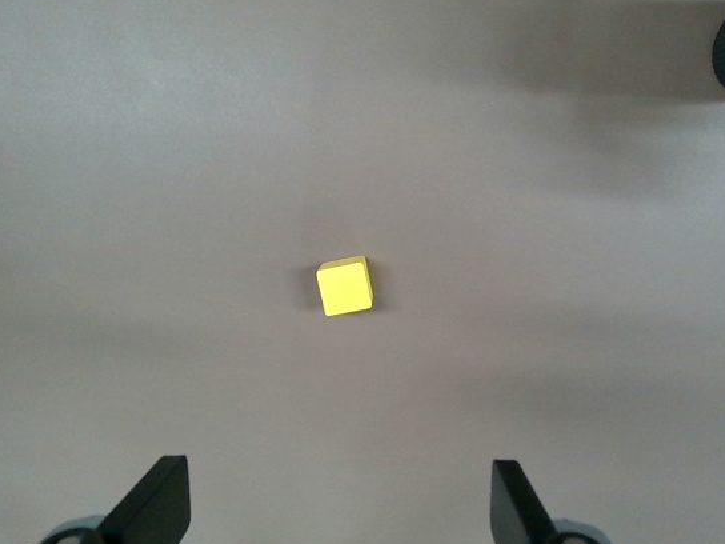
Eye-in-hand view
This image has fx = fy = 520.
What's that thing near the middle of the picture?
A yellow cube
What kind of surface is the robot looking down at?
It's a plain, smooth grey surface with some soft shadows on it.
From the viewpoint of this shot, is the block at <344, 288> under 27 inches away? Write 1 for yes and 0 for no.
1
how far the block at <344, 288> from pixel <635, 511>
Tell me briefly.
It comes to 18.2 inches.
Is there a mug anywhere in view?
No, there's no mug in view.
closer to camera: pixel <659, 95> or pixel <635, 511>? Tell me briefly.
Pixel <659, 95> is closer.
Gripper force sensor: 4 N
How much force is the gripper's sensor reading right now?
4 N
